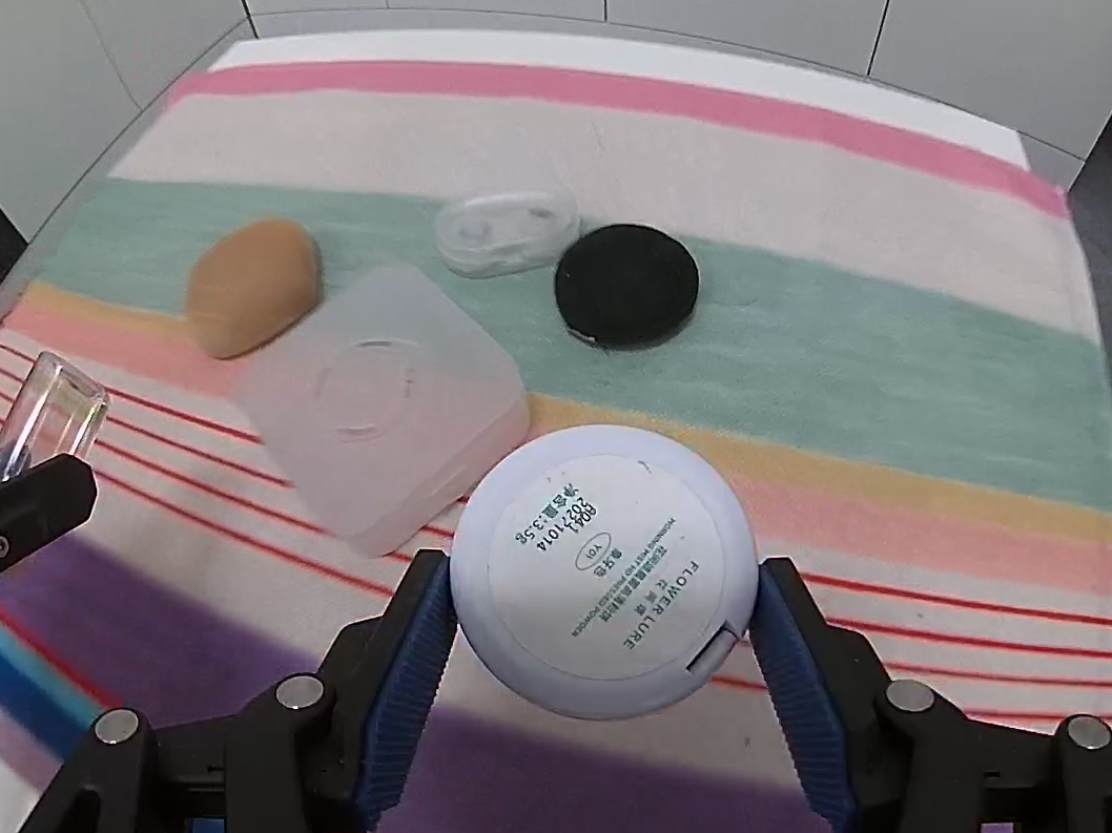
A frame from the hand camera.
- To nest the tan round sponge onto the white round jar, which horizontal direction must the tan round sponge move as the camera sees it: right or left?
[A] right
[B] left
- [A]
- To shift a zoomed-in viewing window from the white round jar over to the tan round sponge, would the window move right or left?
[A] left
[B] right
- [A]
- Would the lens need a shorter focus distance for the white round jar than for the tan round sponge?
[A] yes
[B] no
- [A]
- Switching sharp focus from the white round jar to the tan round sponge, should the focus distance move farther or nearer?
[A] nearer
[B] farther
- [B]
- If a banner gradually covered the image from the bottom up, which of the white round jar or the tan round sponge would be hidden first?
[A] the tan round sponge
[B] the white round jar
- [B]
